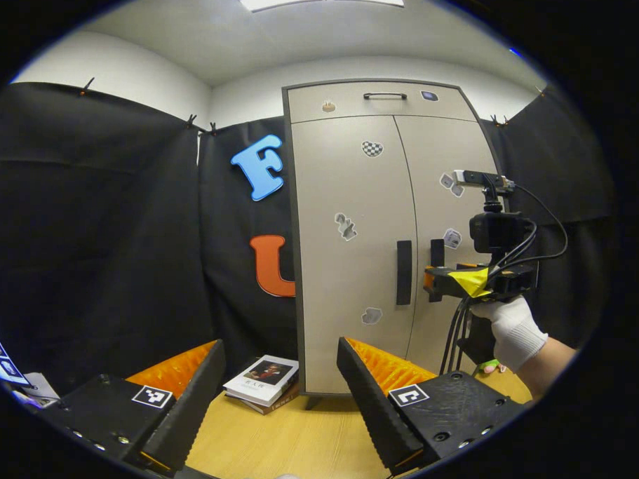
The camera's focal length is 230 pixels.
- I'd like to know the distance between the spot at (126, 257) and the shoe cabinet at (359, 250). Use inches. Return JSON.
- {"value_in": 28.7}
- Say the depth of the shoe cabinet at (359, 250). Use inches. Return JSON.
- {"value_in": 18.0}
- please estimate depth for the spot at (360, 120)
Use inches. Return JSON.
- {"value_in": 17.7}
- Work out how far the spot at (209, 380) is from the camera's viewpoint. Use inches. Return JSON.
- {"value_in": 3.6}
